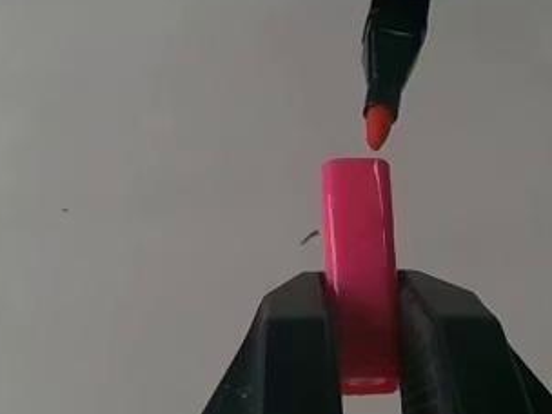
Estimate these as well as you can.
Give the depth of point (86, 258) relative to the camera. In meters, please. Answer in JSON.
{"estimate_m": 0.197}

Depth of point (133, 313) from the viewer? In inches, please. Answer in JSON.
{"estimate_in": 7.1}

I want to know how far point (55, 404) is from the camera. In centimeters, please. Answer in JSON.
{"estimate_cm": 16.9}

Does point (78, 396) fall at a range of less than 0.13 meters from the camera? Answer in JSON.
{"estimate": false}

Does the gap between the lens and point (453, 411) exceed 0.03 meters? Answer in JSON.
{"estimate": true}

